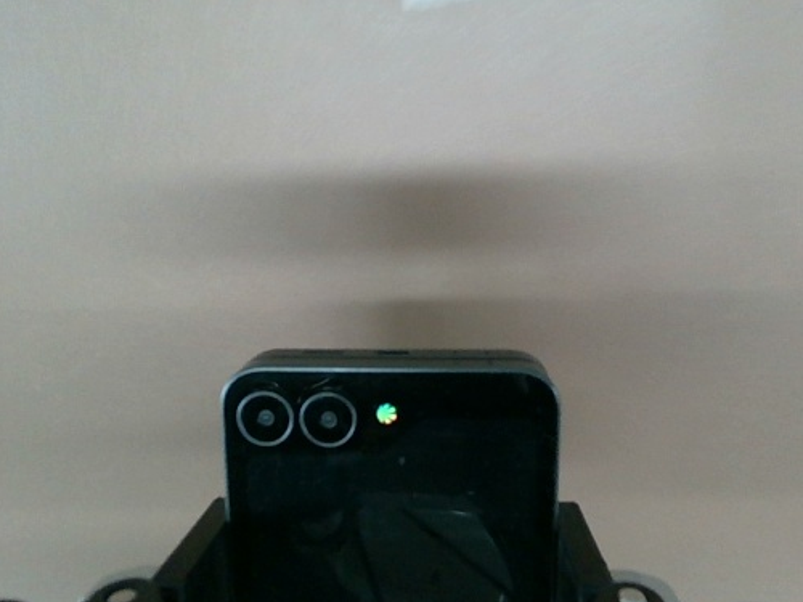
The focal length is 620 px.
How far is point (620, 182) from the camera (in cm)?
22.3
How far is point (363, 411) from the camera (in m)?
0.128
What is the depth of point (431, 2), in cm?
20.7
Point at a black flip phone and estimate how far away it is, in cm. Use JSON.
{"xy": [392, 472], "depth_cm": 13.0}
